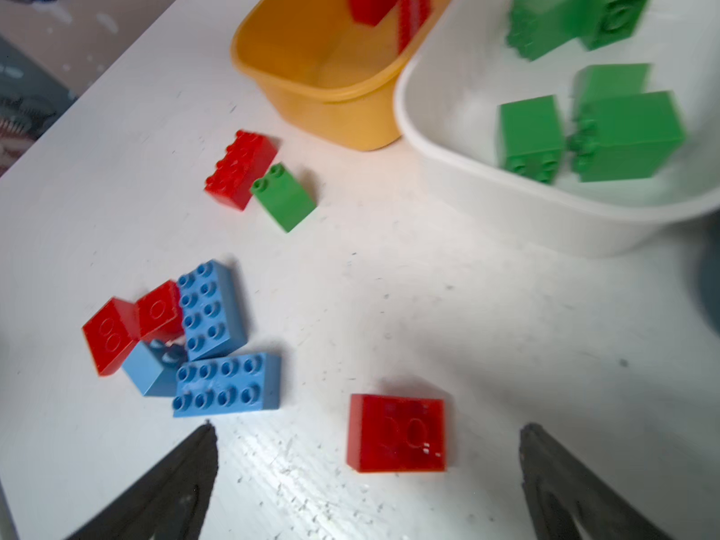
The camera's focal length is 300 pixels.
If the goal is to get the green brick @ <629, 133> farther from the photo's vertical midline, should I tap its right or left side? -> left
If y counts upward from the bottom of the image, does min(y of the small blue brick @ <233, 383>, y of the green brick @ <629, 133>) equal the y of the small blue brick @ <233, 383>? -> yes
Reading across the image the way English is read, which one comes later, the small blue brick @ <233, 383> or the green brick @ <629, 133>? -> the green brick
